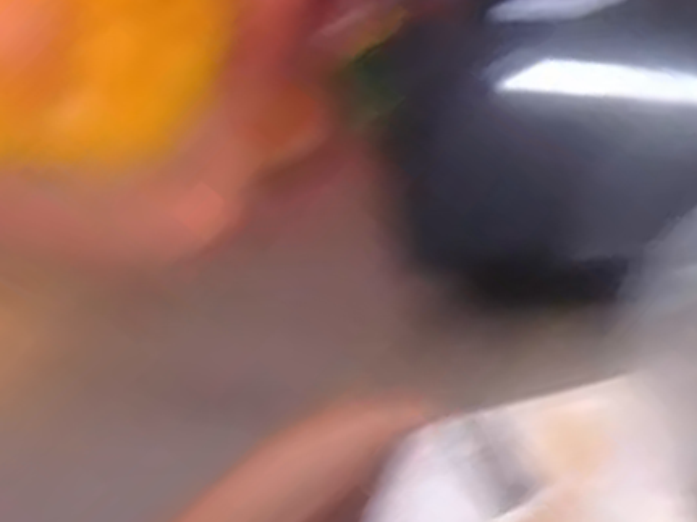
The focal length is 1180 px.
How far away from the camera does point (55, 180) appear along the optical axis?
0.756 m

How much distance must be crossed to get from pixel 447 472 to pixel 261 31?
0.334m

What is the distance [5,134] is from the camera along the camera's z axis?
75.9 centimetres

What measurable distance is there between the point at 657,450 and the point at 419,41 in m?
0.252

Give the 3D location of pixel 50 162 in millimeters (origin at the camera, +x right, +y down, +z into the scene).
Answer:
(-181, -61, 757)

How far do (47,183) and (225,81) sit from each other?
12.5 centimetres

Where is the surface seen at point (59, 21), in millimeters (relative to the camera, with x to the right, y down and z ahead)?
(-183, -154, 782)

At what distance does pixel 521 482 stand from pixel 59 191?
1.213 feet

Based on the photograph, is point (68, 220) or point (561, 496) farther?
point (68, 220)

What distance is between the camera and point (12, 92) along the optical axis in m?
0.771

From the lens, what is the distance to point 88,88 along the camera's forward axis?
76.5 centimetres

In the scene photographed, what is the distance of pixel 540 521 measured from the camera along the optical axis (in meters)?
0.517

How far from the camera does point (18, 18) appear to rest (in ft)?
2.587

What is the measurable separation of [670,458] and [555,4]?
241 mm

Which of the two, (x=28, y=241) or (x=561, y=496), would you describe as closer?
(x=561, y=496)

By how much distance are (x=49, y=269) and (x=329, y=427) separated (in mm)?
278

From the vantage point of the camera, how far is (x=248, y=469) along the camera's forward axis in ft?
1.792

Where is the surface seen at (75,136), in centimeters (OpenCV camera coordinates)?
(-16.7, -7.8, 75.8)

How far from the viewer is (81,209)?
2.487ft

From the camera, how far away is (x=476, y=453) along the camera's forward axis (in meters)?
0.542
